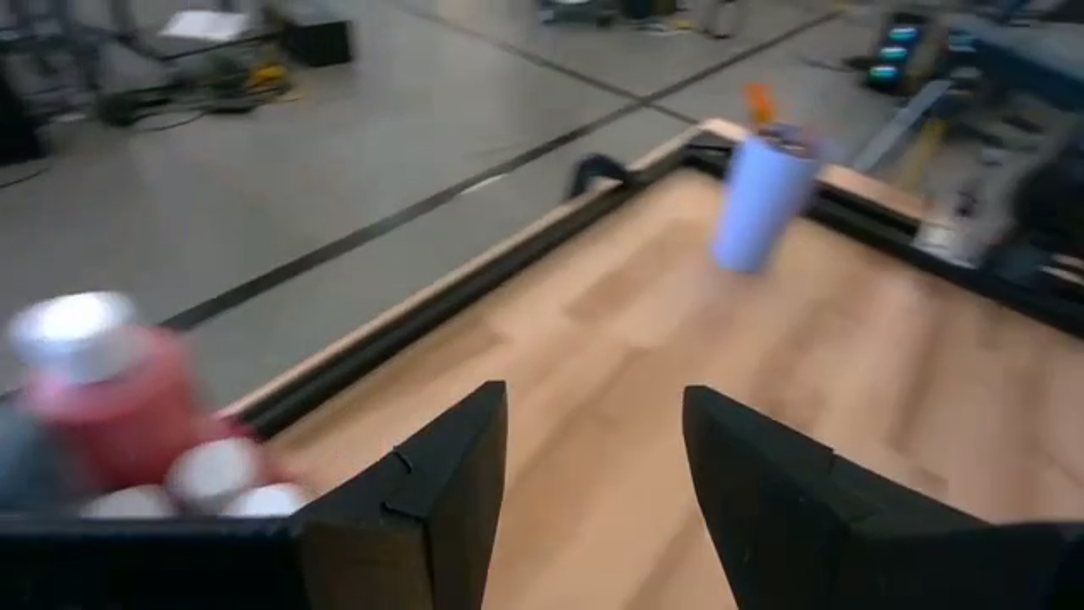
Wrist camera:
**Question:** For a person standing where the camera is and facing the same way, which hand, left or right, is nearer to the white cap at (73, 338)?
a: right b: left
**Answer:** b

**Question:** With the gripper at the image centre, which of its sides is less likely to bump the pink paint bottle at (107, 390), right or left?
a: right b: left
**Answer:** a

**Question:** Suppose a camera move to centre the white cap at (73, 338) is too small. Which side of centre will the white cap at (73, 338) still be on, left or right?
a: right b: left
**Answer:** b

